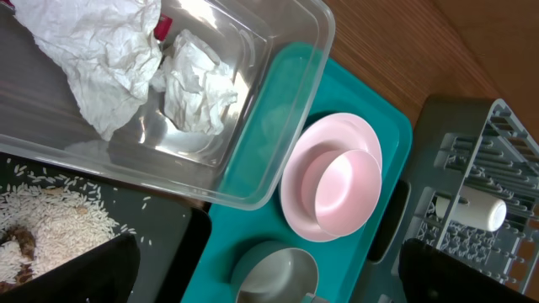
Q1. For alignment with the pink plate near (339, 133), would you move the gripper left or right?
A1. Right, no doubt.

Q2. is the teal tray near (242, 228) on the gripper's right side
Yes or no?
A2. no

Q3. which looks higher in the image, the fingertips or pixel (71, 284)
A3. The fingertips are higher in the image.

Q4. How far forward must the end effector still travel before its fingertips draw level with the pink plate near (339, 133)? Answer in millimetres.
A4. Roughly 292 mm ahead of the tips.

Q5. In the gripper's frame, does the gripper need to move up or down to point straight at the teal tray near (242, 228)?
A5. It's down.

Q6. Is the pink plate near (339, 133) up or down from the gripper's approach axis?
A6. It's down.

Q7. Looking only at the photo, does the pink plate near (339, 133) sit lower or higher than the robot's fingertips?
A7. The pink plate near (339, 133) is higher in the photo.

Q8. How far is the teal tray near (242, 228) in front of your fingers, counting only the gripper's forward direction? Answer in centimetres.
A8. Looks like 19.7 cm.

